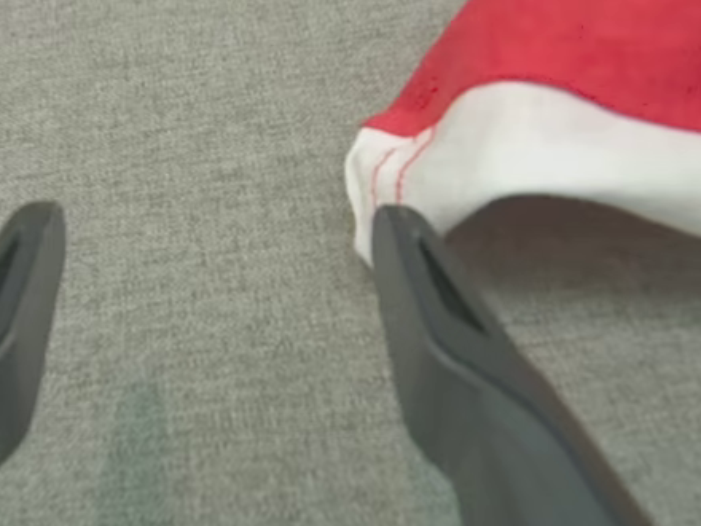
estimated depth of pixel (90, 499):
12.1 cm
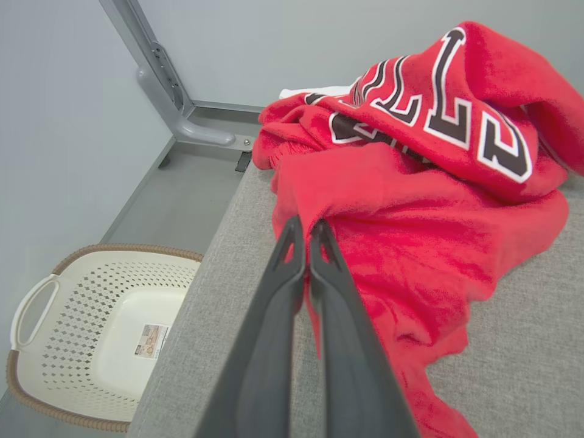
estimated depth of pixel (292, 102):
23.0 cm
